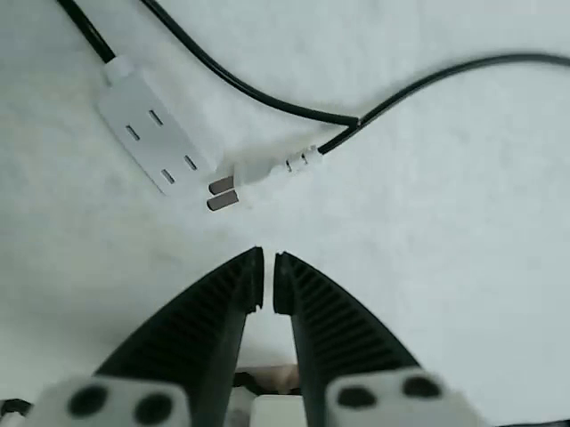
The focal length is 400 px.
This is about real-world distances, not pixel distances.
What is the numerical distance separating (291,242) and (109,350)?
0.488 feet

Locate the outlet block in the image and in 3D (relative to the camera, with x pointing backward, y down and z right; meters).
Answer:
(146, 132), at (-0.158, -0.029, -0.052)

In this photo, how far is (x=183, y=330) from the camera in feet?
0.317

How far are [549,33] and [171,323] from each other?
16.8 centimetres

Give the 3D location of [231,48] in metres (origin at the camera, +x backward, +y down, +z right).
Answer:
(-0.160, -0.063, -0.019)

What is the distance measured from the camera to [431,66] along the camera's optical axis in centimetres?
16.0

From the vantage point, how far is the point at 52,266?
0.743 feet

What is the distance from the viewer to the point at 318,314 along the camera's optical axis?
4.10 inches

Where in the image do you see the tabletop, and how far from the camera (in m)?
(463,268), 0.215 m

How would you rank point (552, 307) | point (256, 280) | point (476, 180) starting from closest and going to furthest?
point (256, 280), point (476, 180), point (552, 307)

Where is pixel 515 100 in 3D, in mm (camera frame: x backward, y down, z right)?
(-166, -44, 96)

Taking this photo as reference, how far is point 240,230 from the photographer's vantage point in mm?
208

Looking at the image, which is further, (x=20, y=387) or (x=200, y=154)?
(x=20, y=387)

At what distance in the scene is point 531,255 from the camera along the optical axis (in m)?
0.208

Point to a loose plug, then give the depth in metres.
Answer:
[259, 173], 0.189 metres

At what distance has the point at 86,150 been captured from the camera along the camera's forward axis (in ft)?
0.615

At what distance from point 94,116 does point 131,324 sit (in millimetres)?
134

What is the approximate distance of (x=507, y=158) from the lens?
0.590 ft

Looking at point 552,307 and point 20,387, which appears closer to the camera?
point 552,307

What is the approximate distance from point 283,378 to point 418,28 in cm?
22.3
